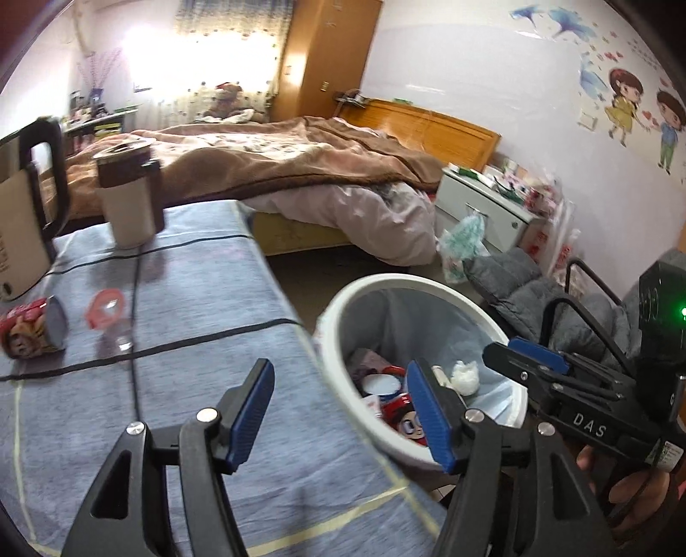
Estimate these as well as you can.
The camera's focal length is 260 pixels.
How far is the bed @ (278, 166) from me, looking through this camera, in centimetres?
68.7 cm
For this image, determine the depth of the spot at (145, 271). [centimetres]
24.6 cm
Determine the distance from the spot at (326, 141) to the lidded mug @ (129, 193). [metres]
1.493 m
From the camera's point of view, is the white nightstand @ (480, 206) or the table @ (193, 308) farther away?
The white nightstand
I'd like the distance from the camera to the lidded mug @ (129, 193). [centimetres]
22.8 cm
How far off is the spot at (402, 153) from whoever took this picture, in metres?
1.164 m
